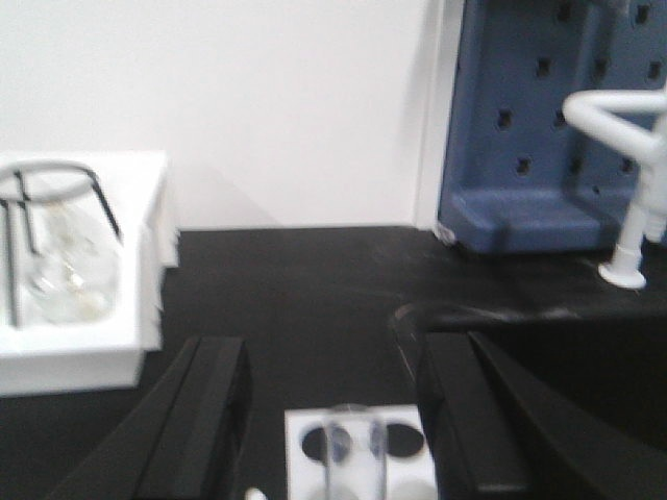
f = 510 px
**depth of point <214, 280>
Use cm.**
53.8 cm

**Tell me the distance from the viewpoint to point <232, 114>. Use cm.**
58.6 cm

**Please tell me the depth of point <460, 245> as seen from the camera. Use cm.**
61.1 cm

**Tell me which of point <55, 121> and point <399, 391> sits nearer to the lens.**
point <399, 391>

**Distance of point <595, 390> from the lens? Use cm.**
42.0 cm

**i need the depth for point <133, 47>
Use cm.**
54.3 cm

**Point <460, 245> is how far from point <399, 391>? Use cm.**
25.7 cm

